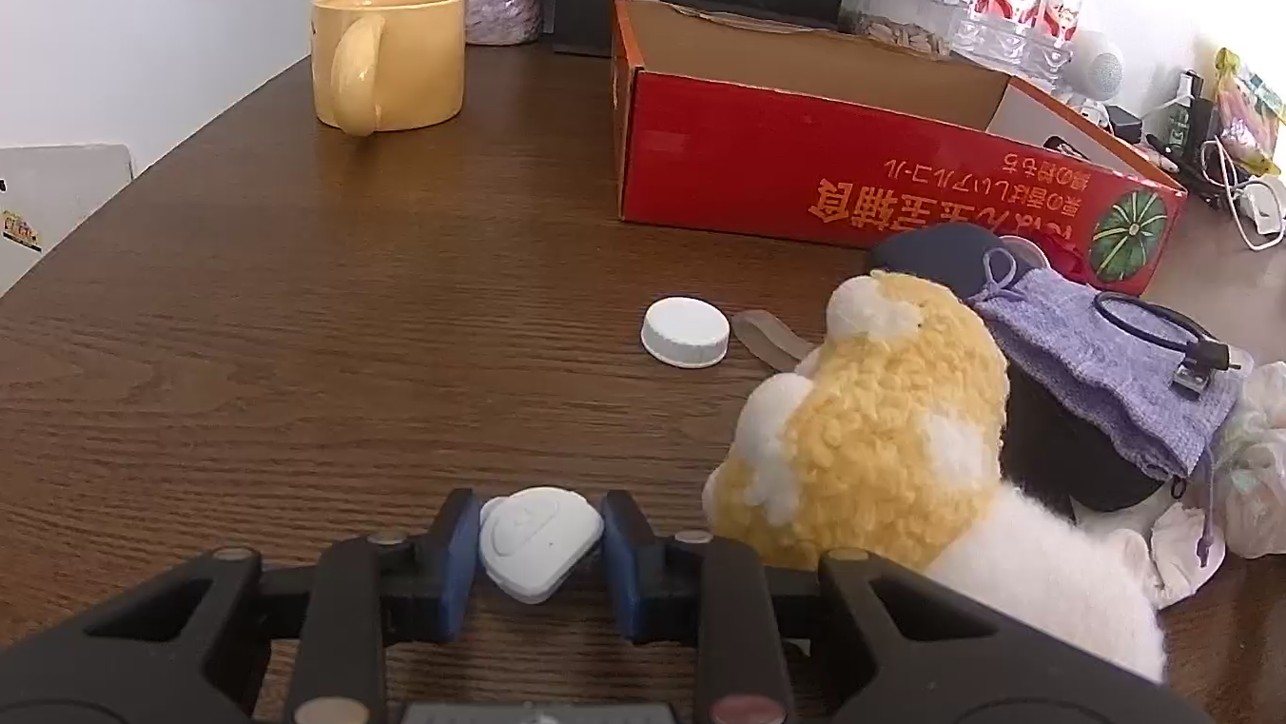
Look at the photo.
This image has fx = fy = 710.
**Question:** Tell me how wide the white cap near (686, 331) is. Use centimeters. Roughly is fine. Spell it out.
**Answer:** Three centimetres

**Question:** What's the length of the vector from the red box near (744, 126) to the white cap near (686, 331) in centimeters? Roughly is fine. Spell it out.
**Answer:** Eleven centimetres

